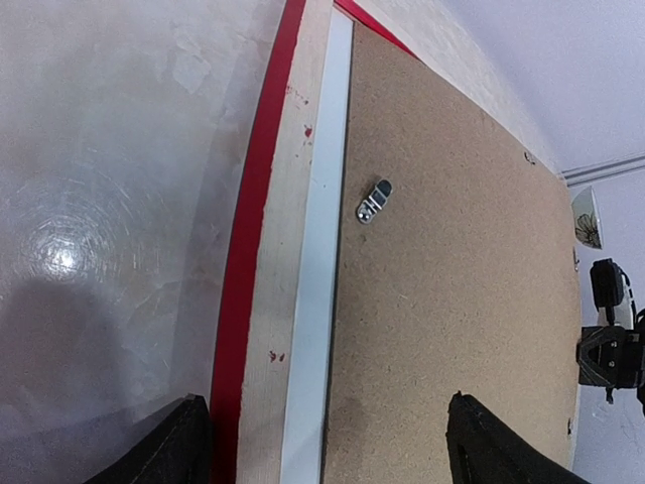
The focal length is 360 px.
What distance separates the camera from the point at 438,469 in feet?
0.49

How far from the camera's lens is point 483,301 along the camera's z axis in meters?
0.20

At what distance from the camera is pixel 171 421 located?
0.252 feet

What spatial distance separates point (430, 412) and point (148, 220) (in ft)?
0.48

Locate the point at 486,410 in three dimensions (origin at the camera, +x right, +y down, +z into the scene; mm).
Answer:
(41, 43, 77)

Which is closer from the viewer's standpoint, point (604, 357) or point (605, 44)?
point (604, 357)

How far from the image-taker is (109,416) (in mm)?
79

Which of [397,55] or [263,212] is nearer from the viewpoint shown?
[263,212]

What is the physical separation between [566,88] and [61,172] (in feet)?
2.04

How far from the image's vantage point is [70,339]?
0.252 feet

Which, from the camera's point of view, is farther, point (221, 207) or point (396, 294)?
point (396, 294)

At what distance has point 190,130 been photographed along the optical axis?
0.11 metres

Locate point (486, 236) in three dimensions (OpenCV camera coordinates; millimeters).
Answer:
(104, -4, 212)

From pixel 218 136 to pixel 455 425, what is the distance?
0.396ft

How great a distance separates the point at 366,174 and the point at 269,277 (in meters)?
0.07

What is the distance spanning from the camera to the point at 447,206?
0.19 metres

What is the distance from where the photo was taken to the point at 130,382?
0.09 m
